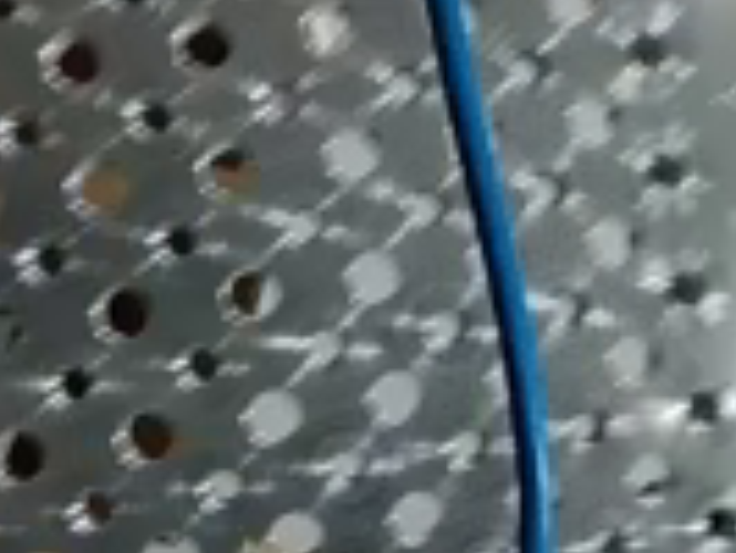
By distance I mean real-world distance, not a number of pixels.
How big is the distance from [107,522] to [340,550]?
1.45 inches

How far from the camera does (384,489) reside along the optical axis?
0.269m

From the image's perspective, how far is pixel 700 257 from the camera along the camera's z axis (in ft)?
0.897

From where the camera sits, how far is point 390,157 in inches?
10.70

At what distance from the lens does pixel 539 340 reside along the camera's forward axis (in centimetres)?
27.1

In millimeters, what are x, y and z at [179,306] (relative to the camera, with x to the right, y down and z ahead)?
(-30, 5, 270)

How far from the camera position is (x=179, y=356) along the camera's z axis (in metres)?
0.269

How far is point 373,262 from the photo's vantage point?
271mm

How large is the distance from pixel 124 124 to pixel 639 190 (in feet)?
0.272

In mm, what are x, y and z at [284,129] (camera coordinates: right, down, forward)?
(-13, -23, 271)

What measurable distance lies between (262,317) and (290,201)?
1.9cm

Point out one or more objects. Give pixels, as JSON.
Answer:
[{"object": "blue cable", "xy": [484, 218]}]

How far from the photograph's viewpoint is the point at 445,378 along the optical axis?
0.270 meters

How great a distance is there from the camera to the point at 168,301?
0.269m

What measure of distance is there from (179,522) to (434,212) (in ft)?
0.211
